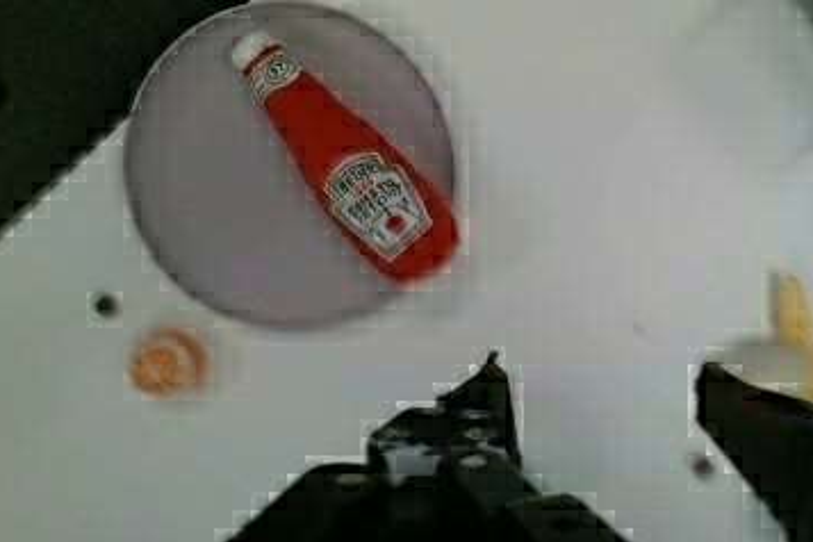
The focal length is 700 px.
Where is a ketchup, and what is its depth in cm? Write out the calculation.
Pixel: (349, 171)
Edges: (235, 48), (440, 266)
Apparent size = √((440 - 235)² + (266 - 48)²) = 299 px
Actual size ≈ 21.8 cm
Distance = focal length · actual size / apparent size = 700 · 21.8 / 299 = 51.0 cm
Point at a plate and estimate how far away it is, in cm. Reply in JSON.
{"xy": [206, 228], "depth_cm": 52.9}
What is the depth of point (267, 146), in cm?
53.1
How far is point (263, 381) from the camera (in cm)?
53.9
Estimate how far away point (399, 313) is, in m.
0.547
